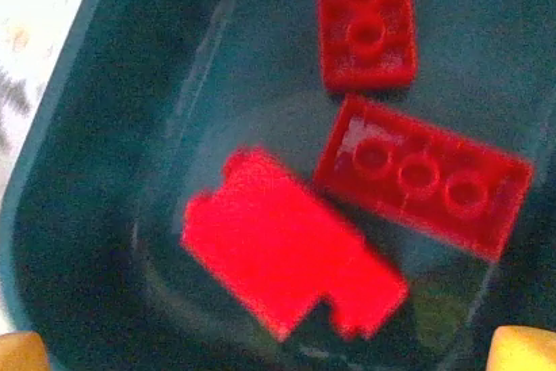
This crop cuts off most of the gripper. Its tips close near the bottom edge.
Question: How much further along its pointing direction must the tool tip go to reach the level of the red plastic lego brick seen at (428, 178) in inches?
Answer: 3.3 inches

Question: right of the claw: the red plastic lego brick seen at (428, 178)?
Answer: Yes

